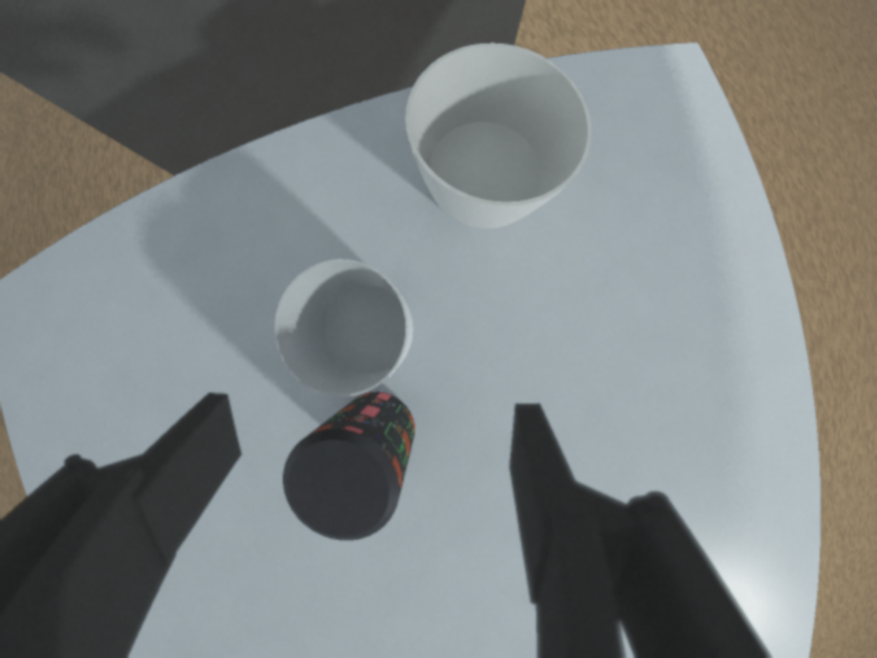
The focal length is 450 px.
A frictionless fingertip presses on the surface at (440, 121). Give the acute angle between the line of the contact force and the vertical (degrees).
~83 deg
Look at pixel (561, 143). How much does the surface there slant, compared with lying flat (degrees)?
~84 deg
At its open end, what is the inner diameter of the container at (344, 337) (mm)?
~67 mm
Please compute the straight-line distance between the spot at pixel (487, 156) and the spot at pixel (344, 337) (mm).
~167 mm
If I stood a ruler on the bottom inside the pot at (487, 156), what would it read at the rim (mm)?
~87 mm
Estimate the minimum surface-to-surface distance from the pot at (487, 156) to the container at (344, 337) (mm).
~56 mm
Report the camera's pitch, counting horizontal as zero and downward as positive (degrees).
~89 deg
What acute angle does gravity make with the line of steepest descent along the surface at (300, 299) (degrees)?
~1 deg
